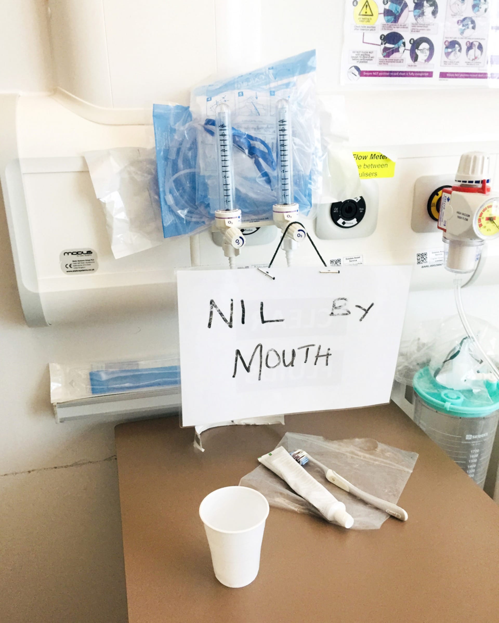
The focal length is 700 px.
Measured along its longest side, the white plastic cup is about 99 mm.
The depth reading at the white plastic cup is 656 mm.
